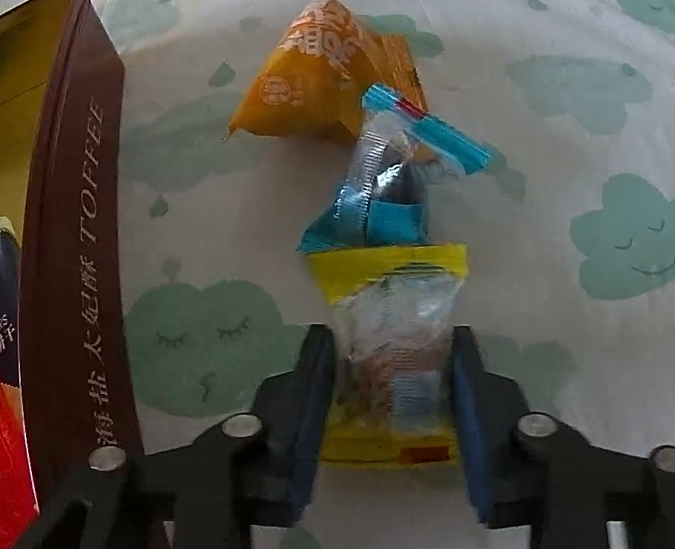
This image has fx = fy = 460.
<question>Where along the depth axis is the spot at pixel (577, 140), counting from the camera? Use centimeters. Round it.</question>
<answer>Approximately 15 cm.</answer>
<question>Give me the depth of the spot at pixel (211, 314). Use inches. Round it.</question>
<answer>Approximately 6 in.</answer>
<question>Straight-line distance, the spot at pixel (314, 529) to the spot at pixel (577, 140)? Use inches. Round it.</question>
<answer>Approximately 6 in.</answer>
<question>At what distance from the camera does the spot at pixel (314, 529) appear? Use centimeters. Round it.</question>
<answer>Approximately 12 cm.</answer>
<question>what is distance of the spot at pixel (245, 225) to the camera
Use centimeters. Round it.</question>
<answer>Approximately 15 cm.</answer>
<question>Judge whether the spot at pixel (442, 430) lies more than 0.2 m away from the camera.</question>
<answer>No.</answer>
